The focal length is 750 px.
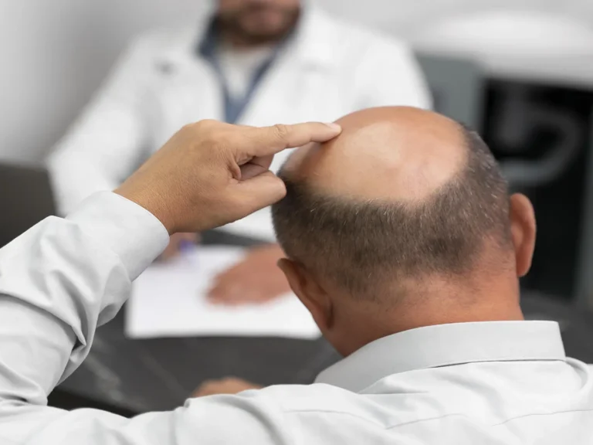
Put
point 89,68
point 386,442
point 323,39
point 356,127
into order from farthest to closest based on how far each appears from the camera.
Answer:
point 89,68 > point 323,39 > point 356,127 > point 386,442

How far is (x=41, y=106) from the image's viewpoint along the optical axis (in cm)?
211

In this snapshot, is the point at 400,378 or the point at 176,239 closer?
the point at 400,378

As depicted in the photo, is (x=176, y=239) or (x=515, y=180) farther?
(x=515, y=180)

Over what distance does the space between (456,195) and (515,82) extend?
69.3 inches

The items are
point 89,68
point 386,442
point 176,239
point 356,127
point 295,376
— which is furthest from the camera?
point 89,68

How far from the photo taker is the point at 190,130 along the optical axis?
0.66m

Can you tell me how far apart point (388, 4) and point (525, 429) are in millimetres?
1916

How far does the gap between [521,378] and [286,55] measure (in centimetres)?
141

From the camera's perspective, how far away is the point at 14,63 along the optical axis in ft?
6.40

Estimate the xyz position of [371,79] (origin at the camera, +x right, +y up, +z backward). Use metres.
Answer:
(0.19, 0.36, -1.87)

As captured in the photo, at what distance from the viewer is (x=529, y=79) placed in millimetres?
2195

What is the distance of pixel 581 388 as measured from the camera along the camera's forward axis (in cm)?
60

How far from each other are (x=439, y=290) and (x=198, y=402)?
209mm

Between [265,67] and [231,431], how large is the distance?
147cm

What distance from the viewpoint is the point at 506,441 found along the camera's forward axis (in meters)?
0.52

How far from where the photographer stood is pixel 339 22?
1976 millimetres

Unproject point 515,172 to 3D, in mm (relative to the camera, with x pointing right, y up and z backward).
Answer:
(621, 141, -2136)

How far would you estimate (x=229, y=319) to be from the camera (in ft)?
3.40

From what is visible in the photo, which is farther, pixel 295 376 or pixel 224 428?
pixel 295 376

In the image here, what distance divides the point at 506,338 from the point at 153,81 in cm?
156

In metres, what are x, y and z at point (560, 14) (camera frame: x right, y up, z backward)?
(0.74, 0.58, -2.12)

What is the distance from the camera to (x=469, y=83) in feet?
6.72
